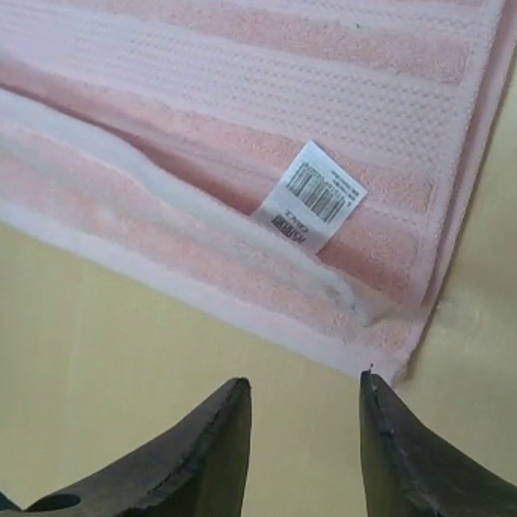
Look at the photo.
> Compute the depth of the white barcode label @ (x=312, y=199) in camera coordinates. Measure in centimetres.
22.8
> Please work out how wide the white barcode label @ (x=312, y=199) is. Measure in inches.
1.2
